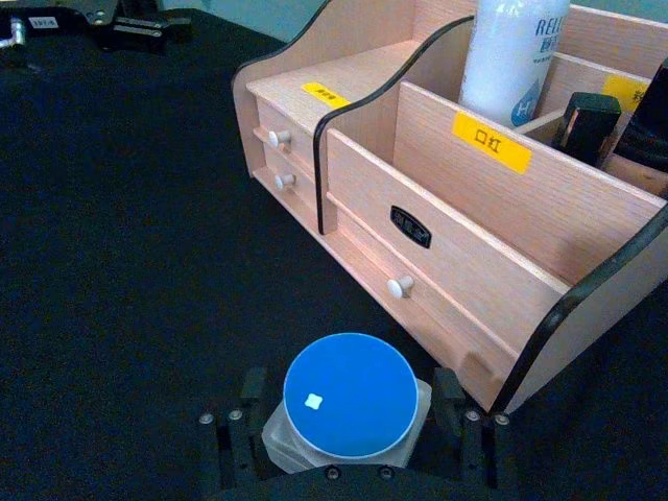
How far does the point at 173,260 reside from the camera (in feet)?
0.98

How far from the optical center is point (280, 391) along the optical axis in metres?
0.23

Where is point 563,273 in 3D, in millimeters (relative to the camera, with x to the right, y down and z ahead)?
(122, 12, 215)

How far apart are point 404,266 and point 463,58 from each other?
155mm

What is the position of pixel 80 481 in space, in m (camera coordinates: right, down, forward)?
(-0.120, 0.111, 0.195)

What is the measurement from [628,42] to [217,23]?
669 millimetres

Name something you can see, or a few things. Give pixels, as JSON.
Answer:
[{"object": "jar", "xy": [350, 394]}]

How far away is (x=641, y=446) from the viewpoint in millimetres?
198

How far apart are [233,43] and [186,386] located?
58.0 cm

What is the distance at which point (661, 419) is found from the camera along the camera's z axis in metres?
0.21

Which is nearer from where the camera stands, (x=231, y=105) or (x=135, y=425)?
(x=135, y=425)

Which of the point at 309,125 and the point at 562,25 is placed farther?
the point at 309,125

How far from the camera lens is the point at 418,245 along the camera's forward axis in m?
0.21

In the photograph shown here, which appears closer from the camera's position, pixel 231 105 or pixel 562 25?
pixel 562 25

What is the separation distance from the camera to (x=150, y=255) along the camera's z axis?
0.30m

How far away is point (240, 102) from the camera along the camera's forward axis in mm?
320

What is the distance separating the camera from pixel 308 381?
145 millimetres

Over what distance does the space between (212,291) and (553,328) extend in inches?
8.18
